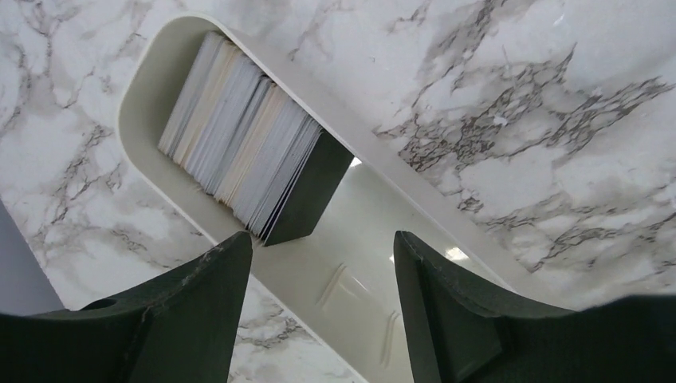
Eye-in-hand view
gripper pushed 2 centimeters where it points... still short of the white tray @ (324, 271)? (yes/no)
yes
